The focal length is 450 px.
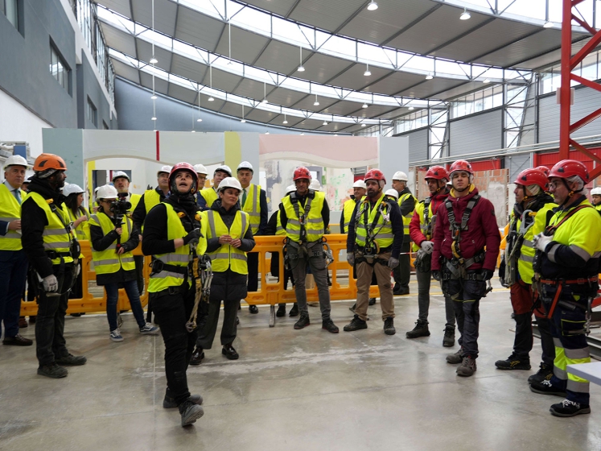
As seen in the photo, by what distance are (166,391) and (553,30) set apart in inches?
657

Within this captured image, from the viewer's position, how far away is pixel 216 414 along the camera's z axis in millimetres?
3707

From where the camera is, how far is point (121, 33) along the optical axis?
73.2 ft

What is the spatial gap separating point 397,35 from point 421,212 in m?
12.7

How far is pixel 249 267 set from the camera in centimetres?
702

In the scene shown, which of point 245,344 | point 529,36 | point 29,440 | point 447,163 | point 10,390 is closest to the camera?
point 29,440

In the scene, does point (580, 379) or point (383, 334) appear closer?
point (580, 379)

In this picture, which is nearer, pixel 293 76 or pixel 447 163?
pixel 293 76

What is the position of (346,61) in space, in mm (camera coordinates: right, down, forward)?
(1982, -7077, 19404)

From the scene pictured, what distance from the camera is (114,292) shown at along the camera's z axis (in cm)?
565

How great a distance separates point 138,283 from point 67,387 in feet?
8.27

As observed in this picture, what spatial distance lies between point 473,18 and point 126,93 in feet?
87.1

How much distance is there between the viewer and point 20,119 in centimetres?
1162

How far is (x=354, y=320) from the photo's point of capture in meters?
6.19

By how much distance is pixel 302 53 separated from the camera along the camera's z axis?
19189 millimetres

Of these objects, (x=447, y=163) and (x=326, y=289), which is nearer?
(x=326, y=289)

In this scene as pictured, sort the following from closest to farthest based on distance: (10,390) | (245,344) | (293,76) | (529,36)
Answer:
1. (10,390)
2. (245,344)
3. (529,36)
4. (293,76)

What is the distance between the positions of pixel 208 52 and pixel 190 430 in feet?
67.5

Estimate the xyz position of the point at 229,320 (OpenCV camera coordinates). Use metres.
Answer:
(-0.80, 1.07, 5.06)

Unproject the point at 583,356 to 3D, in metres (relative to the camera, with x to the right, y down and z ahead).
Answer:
(2.31, 1.07, 3.67)

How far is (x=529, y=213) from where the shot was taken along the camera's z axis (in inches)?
173

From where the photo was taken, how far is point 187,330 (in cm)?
358

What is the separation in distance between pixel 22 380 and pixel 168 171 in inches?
125
